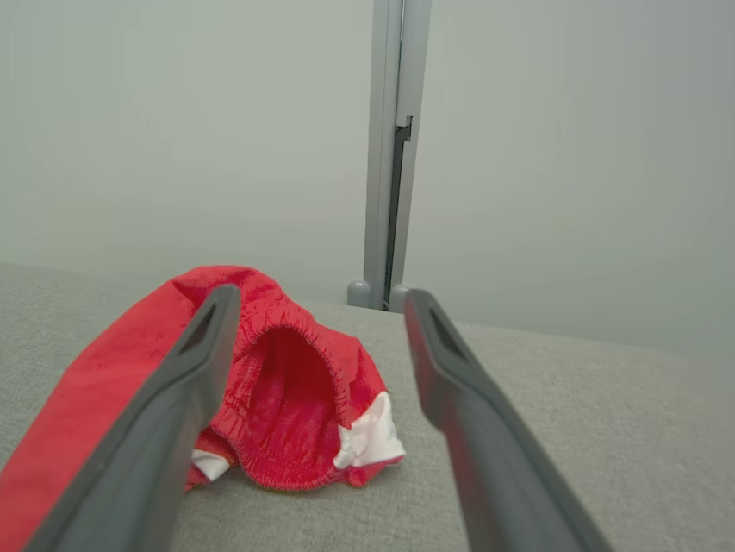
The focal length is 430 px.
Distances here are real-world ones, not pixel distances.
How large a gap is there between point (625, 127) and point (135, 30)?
0.667 m

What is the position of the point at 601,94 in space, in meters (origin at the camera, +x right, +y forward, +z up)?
(0.274, 0.512, 0.213)

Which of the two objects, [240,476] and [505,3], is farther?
[505,3]

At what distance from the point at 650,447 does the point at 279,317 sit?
24.0cm

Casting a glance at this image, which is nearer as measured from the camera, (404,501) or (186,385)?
(186,385)

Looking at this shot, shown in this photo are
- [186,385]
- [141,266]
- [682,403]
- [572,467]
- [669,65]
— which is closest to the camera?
[186,385]

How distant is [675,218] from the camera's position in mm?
560

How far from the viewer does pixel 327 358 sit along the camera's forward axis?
20.9 centimetres

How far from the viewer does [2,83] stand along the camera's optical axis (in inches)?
25.17

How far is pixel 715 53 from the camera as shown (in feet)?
1.555

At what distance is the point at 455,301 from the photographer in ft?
2.227

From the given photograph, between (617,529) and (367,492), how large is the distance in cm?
12.6

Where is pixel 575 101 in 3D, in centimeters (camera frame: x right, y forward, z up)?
(24.7, 52.1, 20.9)

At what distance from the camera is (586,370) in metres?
0.339

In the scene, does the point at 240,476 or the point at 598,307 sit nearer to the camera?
the point at 240,476

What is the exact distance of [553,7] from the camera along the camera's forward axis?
0.482 meters

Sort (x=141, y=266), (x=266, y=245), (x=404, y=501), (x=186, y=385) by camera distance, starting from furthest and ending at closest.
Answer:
(x=141, y=266)
(x=266, y=245)
(x=404, y=501)
(x=186, y=385)

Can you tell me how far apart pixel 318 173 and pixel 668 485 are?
20.54 inches

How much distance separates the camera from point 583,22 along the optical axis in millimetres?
483

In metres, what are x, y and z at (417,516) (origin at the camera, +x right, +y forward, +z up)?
(0.025, 0.211, -0.121)

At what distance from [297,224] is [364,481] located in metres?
0.495

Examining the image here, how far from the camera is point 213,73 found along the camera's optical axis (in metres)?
0.577

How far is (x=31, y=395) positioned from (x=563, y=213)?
610mm
